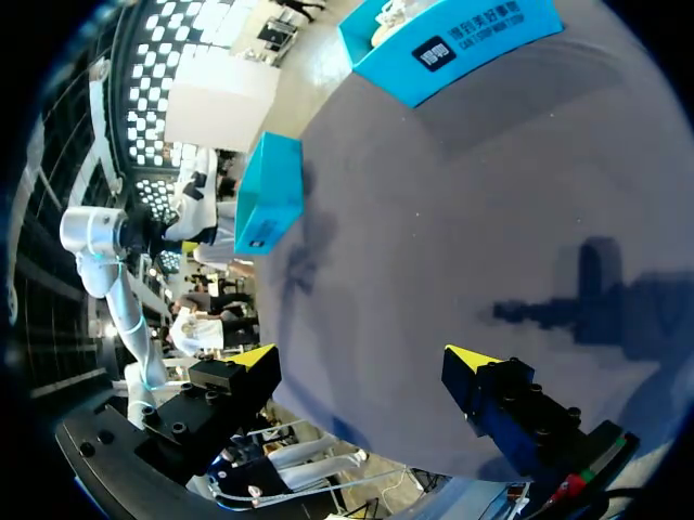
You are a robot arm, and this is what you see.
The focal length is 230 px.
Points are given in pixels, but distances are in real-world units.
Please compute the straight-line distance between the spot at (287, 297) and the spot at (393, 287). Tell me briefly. ~17.4 inches
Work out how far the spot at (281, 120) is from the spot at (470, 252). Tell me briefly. Just about 176.8 inches.
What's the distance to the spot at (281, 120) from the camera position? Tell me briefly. Somewhere near 135.7 inches.
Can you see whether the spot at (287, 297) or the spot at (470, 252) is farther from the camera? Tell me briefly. It would be the spot at (287, 297).
